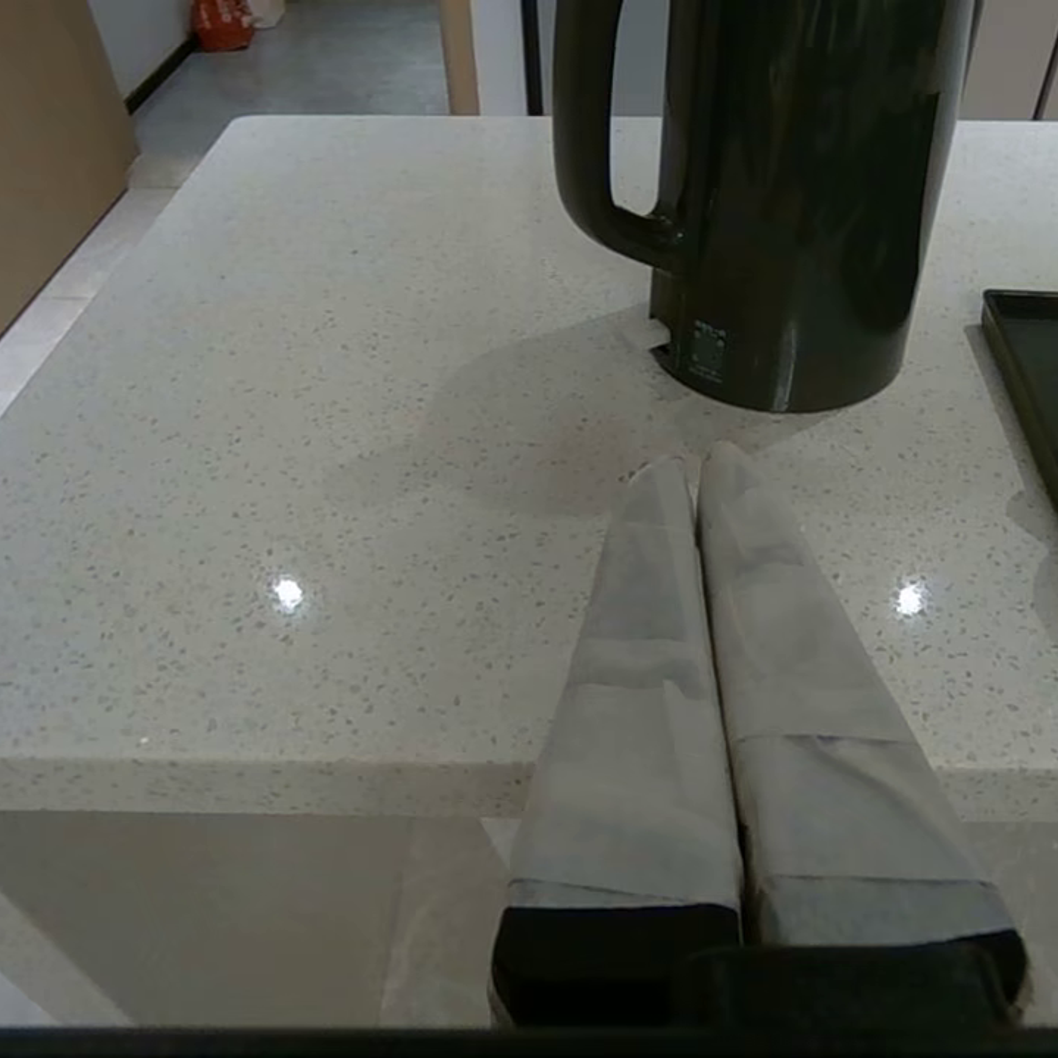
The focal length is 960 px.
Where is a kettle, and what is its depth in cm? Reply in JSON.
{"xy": [810, 83], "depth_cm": 38.2}
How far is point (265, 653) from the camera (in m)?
0.370
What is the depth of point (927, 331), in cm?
54.7
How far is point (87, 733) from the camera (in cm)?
34.4
